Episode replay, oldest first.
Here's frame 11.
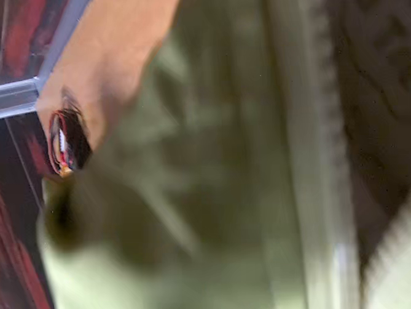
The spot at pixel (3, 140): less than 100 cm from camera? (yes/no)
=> yes
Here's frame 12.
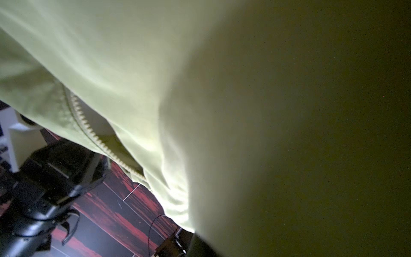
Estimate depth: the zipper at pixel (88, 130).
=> roughly 11.0 cm
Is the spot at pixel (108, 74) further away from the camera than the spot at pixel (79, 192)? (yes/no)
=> no
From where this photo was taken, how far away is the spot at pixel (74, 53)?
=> roughly 5.6 cm
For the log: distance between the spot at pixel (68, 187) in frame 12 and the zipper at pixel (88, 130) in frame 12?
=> roughly 11.6 cm
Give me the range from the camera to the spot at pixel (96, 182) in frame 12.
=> roughly 21.1 cm
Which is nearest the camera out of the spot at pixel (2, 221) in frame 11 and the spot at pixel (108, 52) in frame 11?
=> the spot at pixel (108, 52) in frame 11
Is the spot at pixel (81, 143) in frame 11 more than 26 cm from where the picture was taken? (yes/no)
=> yes
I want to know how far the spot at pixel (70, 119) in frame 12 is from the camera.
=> roughly 10.9 cm
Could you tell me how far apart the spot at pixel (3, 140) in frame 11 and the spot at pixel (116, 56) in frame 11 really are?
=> roughly 51.2 cm
